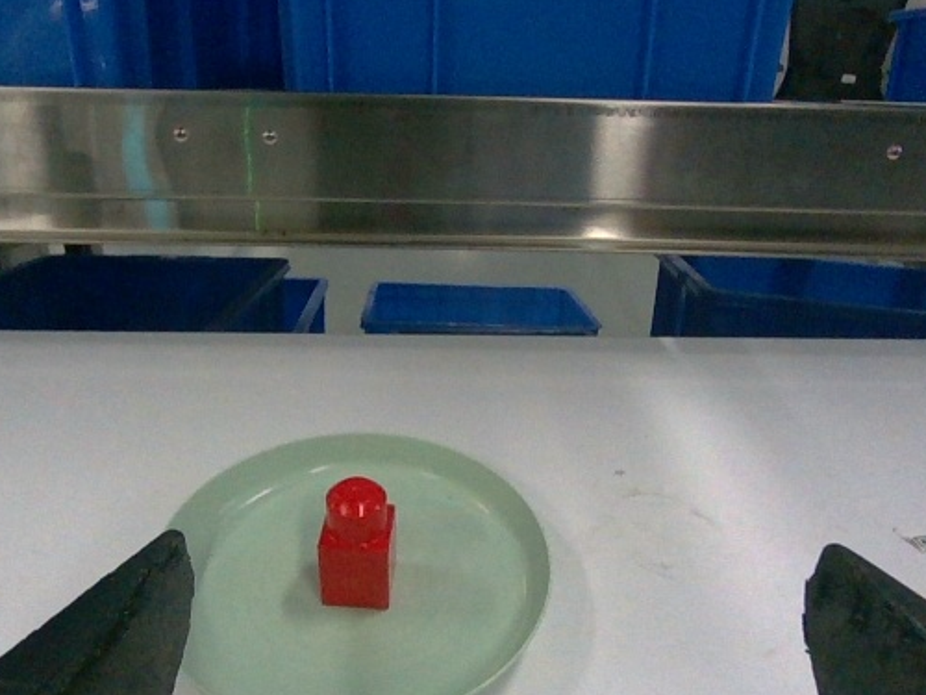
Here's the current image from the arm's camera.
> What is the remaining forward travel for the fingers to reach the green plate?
13.1 cm.
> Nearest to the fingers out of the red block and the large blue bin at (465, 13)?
The red block.
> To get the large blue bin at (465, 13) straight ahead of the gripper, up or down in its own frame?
Up.
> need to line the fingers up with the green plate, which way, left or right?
Left.
